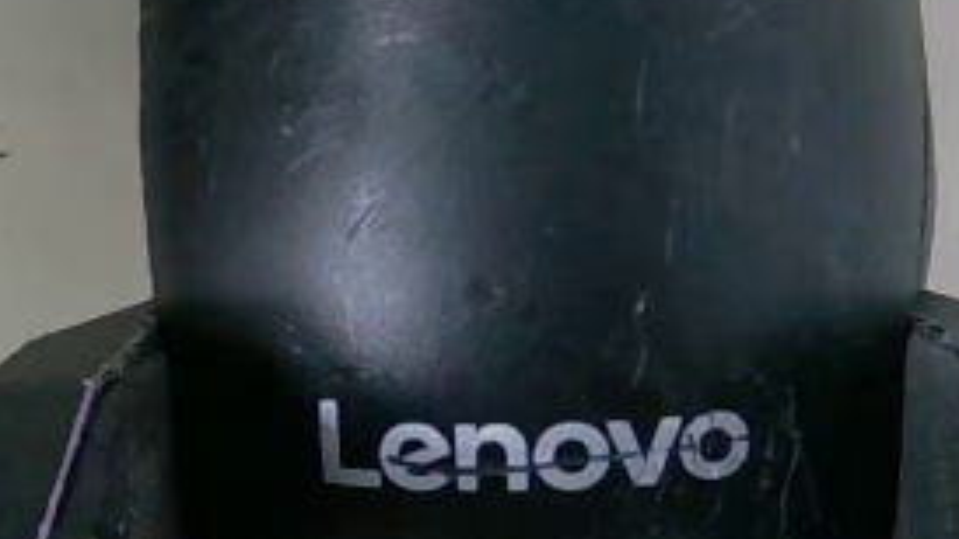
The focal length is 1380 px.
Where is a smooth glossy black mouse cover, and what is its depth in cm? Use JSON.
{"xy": [537, 117], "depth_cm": 8.3}
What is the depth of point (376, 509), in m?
0.083
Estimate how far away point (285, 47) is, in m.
0.089
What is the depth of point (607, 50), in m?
0.084
